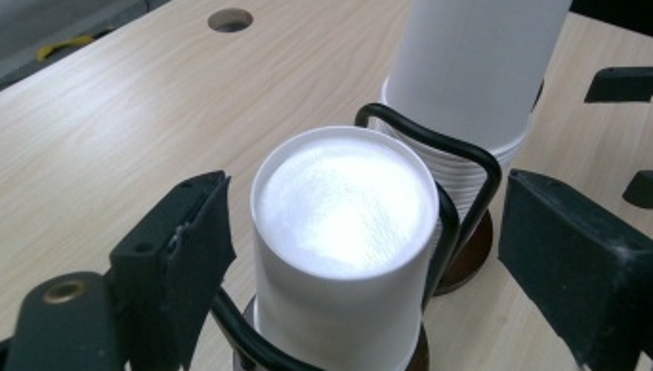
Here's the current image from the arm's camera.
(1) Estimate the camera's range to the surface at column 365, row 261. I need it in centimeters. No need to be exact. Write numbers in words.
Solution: Eleven centimetres
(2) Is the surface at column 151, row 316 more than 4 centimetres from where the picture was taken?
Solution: Yep
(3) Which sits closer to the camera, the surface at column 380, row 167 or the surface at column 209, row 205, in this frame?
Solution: The surface at column 209, row 205
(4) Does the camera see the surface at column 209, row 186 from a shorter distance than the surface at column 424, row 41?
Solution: Yep
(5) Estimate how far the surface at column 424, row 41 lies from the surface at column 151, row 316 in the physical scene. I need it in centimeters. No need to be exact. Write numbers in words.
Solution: Fourteen centimetres
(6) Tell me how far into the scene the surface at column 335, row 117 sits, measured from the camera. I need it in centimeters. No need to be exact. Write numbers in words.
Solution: Thirty-six centimetres
